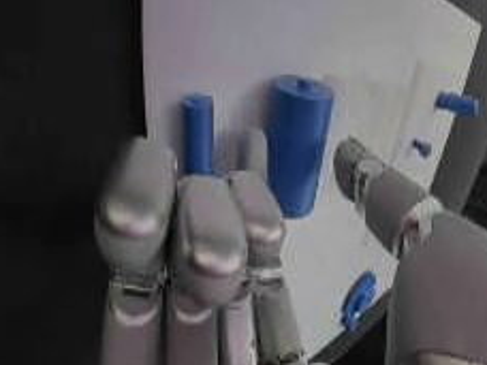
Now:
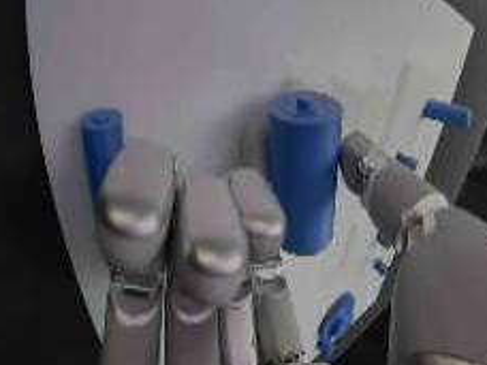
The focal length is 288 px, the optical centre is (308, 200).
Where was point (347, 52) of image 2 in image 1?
[367, 50]
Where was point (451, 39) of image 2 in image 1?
[459, 36]
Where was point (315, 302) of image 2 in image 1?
[336, 280]
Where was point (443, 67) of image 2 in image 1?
[452, 62]
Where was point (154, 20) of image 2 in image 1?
[222, 26]
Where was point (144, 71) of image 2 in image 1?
[213, 65]
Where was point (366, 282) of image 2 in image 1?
[385, 263]
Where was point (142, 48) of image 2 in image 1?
[212, 47]
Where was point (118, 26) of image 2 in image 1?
[195, 30]
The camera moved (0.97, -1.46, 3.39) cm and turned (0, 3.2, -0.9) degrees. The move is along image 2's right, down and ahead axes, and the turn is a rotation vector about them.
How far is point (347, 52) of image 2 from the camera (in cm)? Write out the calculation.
In image 1: (367, 50)
Lens distortion: too large to triangulate
Estimated depth: about 17.1 cm
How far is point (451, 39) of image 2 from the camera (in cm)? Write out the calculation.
In image 1: (459, 36)
Lens distortion: too large to triangulate
Estimated depth: about 27.2 cm
